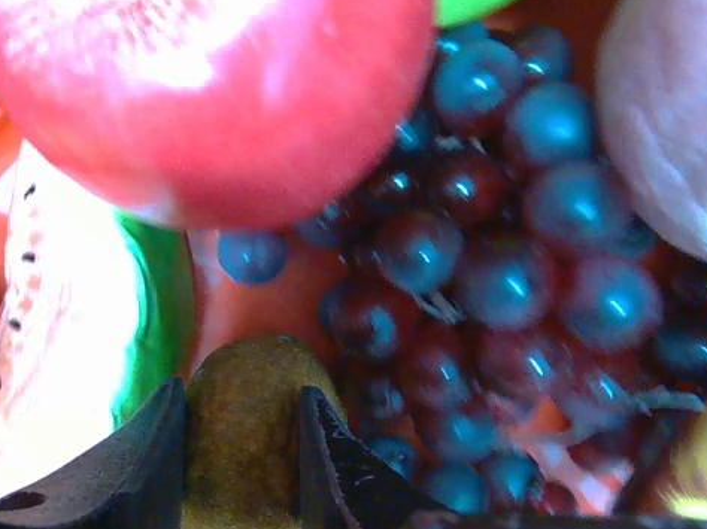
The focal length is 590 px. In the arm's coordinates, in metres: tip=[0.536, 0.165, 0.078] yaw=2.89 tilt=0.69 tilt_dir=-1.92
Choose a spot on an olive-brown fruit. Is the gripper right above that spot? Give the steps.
Olive-brown fruit: at (246, 489)
Spot straight below the gripper: (250, 397)
Error right in the image ≈ -0.002 m
Error up in the image ≈ -0.009 m
Image right, in the arm's axes = (cos(yaw), sin(yaw)) = (cos(2.89), sin(2.89)) = (-0.969, 0.249)
Image up, in the arm's axes = (-sin(yaw), cos(yaw)) = (-0.249, -0.969)
Move = error right * image right + error up * image up = -0.002 * (-0.969, 0.249) + (-0.009) * (-0.249, -0.969) = (0.004, 0.008) m
New position = tip + move = (0.536, 0.165) + (0.004, 0.008) = (0.540, 0.173) m
Length of the move = sqrt(0.004^2 + 0.008^2) = 0.009 m
Lined up (within 0.02 m)? 0.009 < 0.02, so yes
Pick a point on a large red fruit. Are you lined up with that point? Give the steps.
Large red fruit: at (200, 73)
Spot straight below the gripper: (250, 397)
Error right in the image ≈ -0.008 m
Error up in the image ≈ 0.064 m
Image right, in the arm's axes = (cos(yaw), sin(yaw)) = (cos(2.89), sin(2.89)) = (-0.969, 0.249)
Image up, in the arm's axes = (-sin(yaw), cos(yaw)) = (-0.249, -0.969)
Move = error right * image right + error up * image up = -0.008 * (-0.969, 0.249) + 0.064 * (-0.249, -0.969) = (-0.008, -0.064) m
New position = tip + move = (0.536, 0.165) + (-0.008, -0.064) = (0.528, 0.101) m
Length of the move = sqrt((-0.008)^2 + (-0.064)^2) = 0.064 m
Lined up (within 0.02 m)? 0.064 >= 0.02, so no
